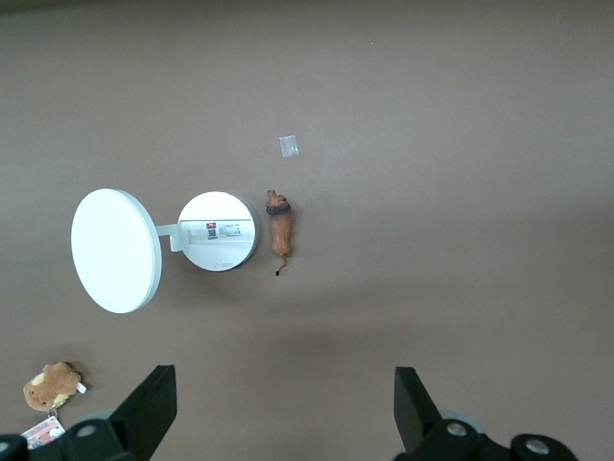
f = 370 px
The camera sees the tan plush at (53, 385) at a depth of 577 millimetres.
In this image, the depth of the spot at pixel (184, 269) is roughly 587 millimetres.
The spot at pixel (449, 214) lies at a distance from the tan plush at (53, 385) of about 667 millimetres.
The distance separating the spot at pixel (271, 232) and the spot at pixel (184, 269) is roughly 167 millimetres.
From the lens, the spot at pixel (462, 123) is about 545 millimetres away.
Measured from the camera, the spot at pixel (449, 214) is 556 millimetres away.
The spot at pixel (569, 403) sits 565 millimetres from the camera.
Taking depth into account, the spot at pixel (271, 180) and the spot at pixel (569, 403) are 571 millimetres apart.
